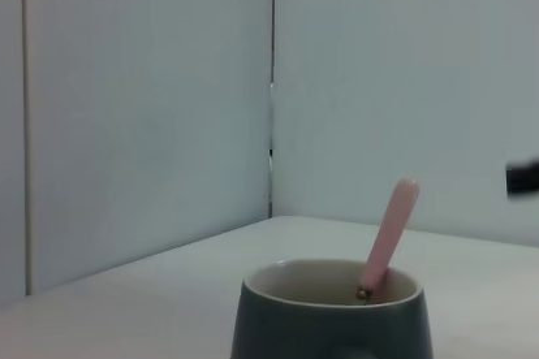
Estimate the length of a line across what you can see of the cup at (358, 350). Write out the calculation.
Actual span ~ 8.1 cm
Edges: (233, 350), (431, 350)
Span in pixels = 431 - 233 = 198 px
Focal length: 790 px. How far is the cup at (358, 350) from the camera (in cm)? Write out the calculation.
Distance from the camera = focal length * actual span / span in pixels = 790 * 8.1 / 198 = 32.3 cm
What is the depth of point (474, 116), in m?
0.851
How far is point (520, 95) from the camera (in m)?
0.826
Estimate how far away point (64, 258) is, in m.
0.678
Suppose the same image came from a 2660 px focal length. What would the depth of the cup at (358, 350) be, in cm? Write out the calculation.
Distance from the camera = focal length * actual span / span in pixels = 2660 * 8.1 / 198 = 108.8 cm
